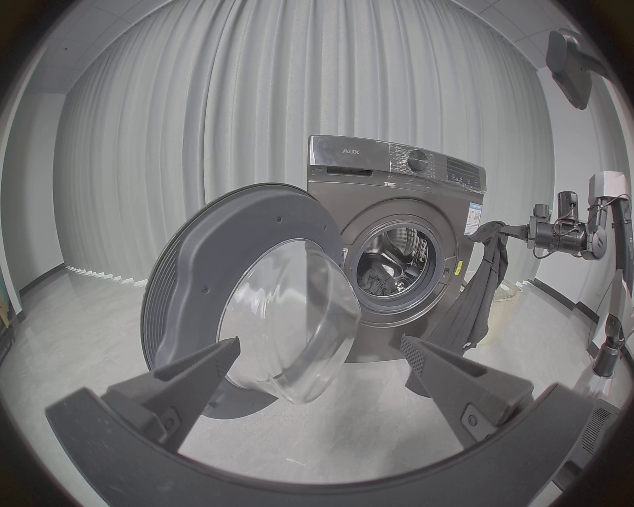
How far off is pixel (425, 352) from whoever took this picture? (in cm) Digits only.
7.1

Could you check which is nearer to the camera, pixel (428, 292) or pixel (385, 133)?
pixel (428, 292)

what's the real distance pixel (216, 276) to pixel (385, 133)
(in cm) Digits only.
109.8

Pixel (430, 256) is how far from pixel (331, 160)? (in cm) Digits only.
46.0

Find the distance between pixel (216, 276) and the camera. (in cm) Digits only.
16.6

